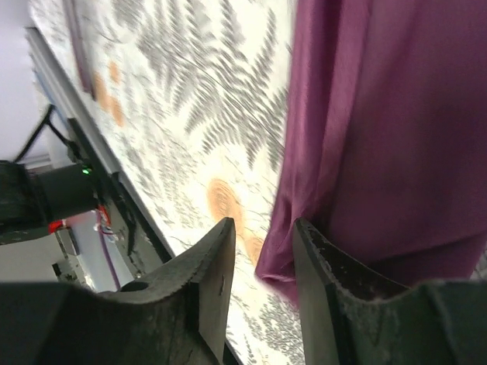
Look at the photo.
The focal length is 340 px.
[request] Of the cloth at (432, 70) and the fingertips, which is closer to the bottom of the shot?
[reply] the fingertips
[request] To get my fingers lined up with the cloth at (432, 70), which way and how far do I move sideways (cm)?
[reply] right: 5.0
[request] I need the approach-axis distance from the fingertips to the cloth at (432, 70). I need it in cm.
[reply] 0.6
